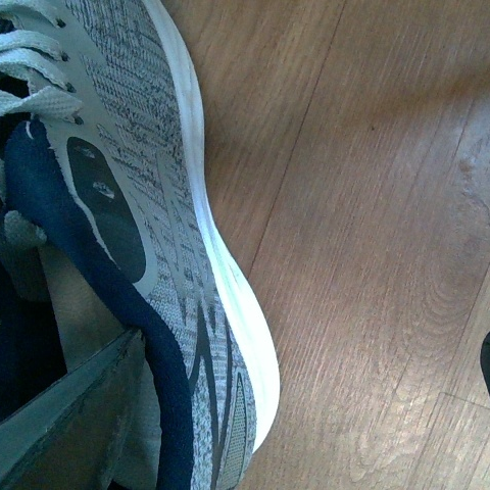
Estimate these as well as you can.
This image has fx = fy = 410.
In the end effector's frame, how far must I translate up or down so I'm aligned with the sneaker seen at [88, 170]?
up 37 mm
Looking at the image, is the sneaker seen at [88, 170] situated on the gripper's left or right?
left
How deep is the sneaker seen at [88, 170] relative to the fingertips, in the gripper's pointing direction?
approximately 18 mm
